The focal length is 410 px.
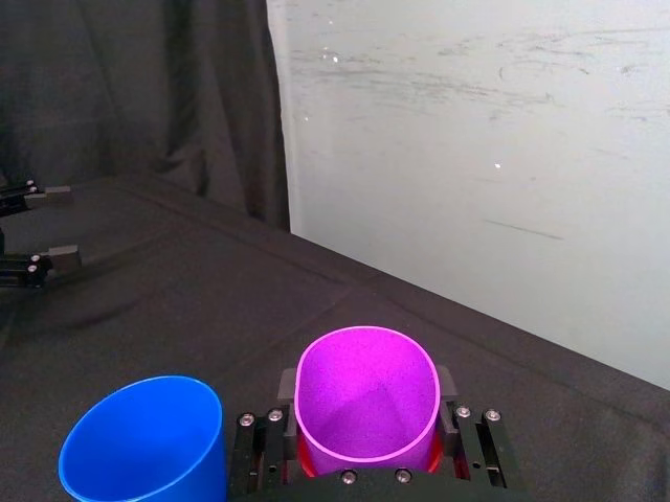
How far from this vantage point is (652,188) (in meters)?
0.49

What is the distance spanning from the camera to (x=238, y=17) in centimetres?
74.3

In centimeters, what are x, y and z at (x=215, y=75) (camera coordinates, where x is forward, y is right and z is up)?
(77.9, -23.5, 34.6)

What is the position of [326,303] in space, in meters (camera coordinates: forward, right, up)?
(0.391, -0.012, -0.044)

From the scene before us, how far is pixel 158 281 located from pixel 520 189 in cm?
49.6

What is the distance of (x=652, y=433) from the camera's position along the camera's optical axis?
25.7 centimetres

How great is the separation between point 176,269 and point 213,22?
20.65 inches

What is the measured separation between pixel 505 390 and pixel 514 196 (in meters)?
0.39

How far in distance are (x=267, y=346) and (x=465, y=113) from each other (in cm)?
46.4

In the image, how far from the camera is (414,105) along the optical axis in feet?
2.16

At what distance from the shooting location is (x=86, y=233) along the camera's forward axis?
0.54 meters

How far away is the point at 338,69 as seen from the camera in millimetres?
732

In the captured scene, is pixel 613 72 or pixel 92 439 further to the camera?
pixel 613 72

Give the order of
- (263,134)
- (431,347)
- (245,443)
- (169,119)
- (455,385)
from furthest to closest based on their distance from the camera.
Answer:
(263,134) > (169,119) > (431,347) > (455,385) > (245,443)

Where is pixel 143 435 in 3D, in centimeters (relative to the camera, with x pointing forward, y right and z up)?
(20.6, -9.8, -9.0)

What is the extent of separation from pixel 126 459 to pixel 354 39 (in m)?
0.69

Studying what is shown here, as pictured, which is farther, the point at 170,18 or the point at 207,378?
the point at 170,18

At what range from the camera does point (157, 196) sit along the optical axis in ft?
2.16

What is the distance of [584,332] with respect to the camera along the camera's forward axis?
0.61m

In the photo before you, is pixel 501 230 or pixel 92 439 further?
pixel 501 230

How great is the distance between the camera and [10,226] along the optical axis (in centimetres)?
56.7

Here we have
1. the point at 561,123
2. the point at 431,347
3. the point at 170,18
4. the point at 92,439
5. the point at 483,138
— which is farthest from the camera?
the point at 170,18

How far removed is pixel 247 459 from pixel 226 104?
785 mm
